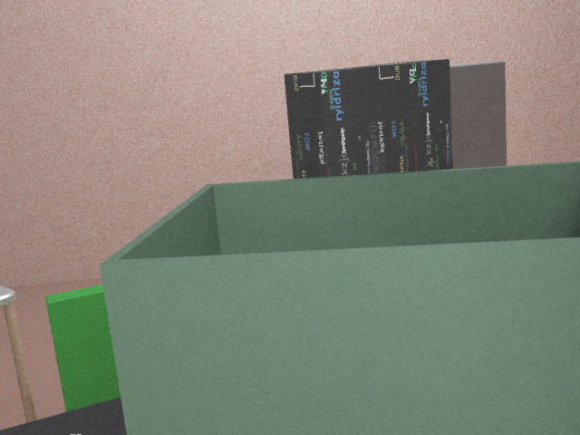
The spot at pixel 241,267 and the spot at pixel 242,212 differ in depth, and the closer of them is the spot at pixel 241,267.
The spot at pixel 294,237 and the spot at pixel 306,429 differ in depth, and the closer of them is the spot at pixel 306,429.
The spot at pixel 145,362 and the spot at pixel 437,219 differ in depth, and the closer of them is the spot at pixel 145,362.
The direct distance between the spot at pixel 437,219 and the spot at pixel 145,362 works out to thirty-two centimetres.
